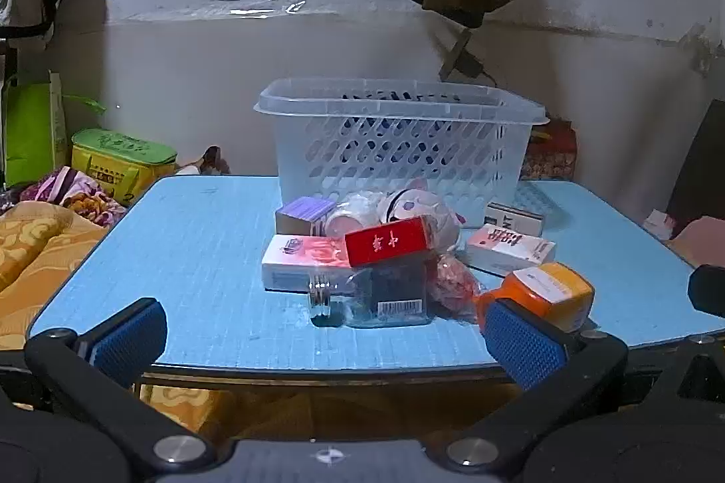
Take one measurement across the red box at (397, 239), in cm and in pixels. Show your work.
Physical size ≈ 5.8 cm
Opposite edges: (347, 251), (429, 233)
Apparent size = √((429 - 347)² + (251 - 233)²) = 84 px
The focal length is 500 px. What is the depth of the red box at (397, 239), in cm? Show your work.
Distance from the camera = focal length × physical size / apparent size = 500 × 5.8 / 84 = 34.5 cm
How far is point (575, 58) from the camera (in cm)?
120.2
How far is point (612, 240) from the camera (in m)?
0.468
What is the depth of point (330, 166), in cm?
47.1
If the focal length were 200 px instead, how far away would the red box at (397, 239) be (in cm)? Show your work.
Distance from the camera = focal length × physical size / apparent size = 200 × 5.8 / 84 = 13.8 cm
